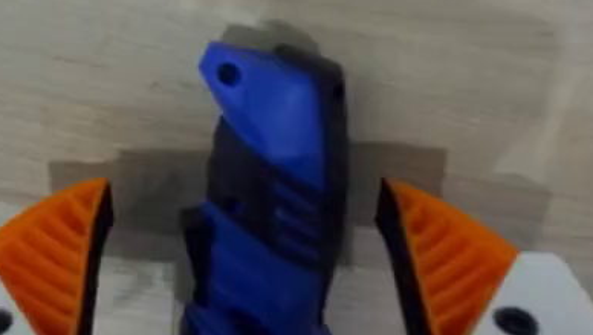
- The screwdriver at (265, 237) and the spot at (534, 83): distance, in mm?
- 112 millimeters
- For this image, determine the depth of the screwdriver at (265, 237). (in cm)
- 18.7 centimeters
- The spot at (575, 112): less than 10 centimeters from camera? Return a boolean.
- false
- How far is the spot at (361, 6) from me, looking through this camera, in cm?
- 19.7 centimeters
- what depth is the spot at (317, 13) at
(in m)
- 0.196 meters
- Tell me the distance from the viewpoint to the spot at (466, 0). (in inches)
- 7.8 inches
